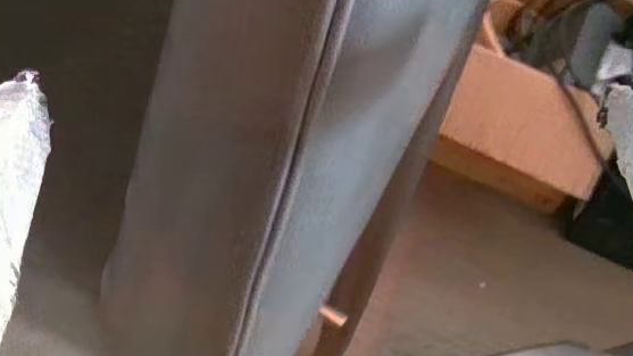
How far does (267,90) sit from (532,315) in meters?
0.938

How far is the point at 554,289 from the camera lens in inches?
41.02

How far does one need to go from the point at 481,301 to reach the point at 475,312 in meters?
0.021

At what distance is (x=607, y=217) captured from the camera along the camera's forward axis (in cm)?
97.5

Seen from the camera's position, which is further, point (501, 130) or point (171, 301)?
point (501, 130)

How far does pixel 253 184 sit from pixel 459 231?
0.953 metres

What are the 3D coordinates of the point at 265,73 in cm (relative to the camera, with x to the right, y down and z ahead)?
(-0.9, -1.8, 12.7)

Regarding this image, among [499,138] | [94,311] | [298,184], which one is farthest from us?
[499,138]

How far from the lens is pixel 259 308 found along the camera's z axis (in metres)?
0.171

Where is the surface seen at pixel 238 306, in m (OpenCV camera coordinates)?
(-0.018, 0.029, 0.171)

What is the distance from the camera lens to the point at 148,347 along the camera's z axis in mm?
207

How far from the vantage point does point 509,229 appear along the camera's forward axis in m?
1.101

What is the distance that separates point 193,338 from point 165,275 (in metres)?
0.019

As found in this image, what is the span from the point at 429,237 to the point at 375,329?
0.184 meters

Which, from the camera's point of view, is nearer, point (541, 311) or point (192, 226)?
point (192, 226)

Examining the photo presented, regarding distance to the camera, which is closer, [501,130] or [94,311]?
[94,311]

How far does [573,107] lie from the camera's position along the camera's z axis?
0.928 meters

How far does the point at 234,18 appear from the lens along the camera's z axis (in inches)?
4.86

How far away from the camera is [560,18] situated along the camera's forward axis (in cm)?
105.2

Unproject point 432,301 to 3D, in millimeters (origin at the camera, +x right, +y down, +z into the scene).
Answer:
(148, 158, 972)

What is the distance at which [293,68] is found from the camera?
12.4 centimetres

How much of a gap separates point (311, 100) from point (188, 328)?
86 mm

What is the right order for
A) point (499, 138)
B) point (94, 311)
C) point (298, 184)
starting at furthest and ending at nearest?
point (499, 138), point (94, 311), point (298, 184)
